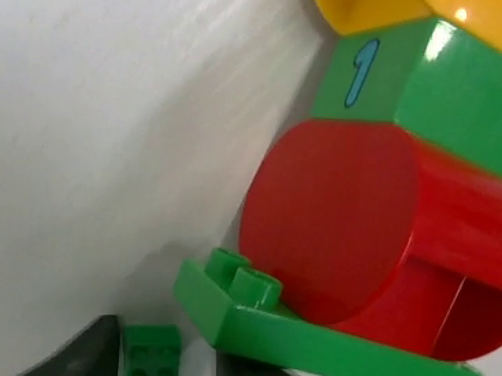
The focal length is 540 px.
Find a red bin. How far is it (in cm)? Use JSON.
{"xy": [395, 245], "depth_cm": 8.4}
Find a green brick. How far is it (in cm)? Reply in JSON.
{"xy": [420, 74], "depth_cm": 9.4}
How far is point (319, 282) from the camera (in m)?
0.100
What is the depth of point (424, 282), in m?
0.094
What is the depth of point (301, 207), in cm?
11.1
